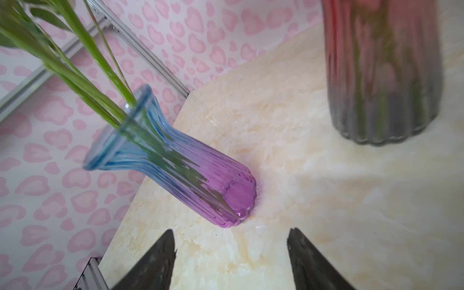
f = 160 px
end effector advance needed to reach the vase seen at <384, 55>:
9 cm.
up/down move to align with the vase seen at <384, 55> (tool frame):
Up 9 cm.
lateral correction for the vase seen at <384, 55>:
Right.
